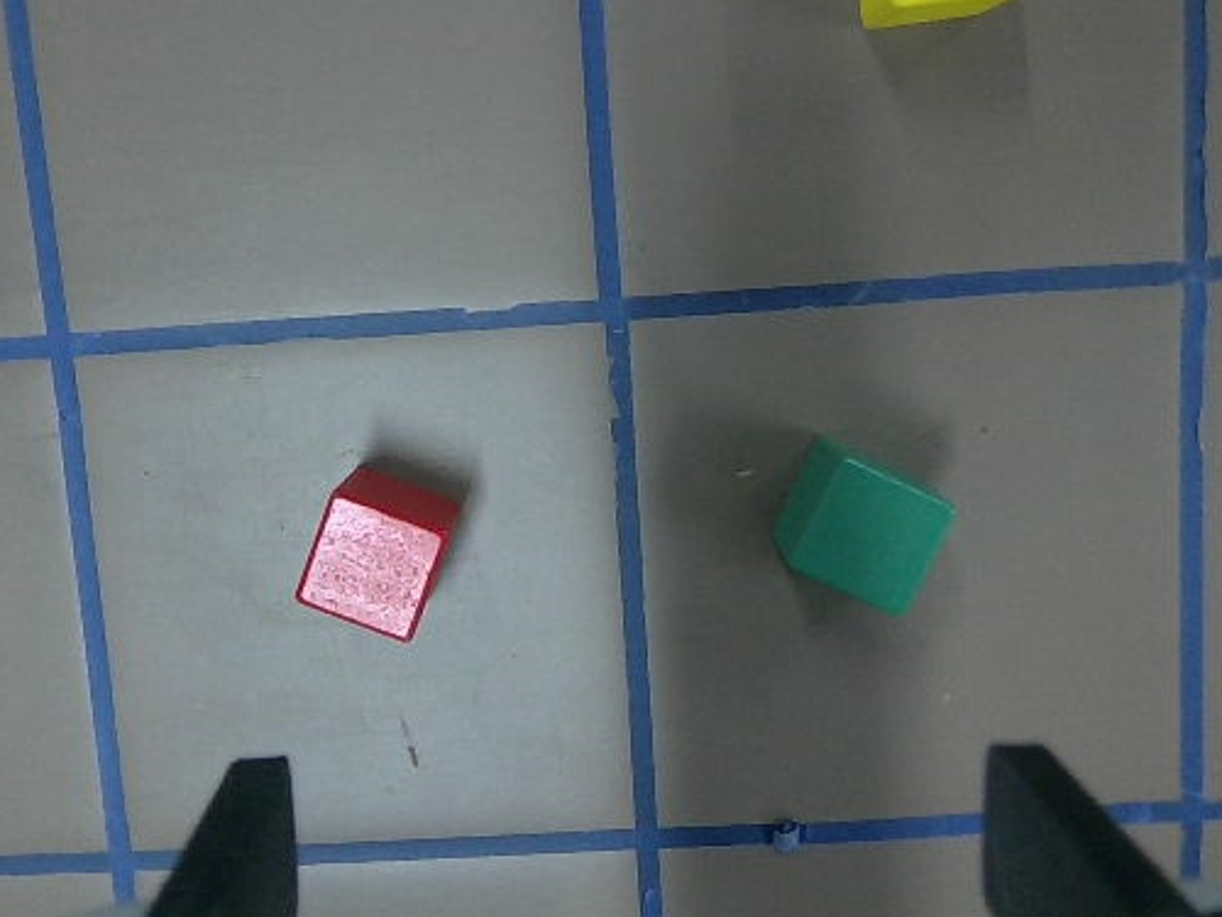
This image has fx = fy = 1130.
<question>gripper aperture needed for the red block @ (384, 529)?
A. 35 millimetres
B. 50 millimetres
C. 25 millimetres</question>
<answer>B</answer>
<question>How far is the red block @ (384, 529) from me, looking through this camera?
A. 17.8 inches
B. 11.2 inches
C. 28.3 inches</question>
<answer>A</answer>
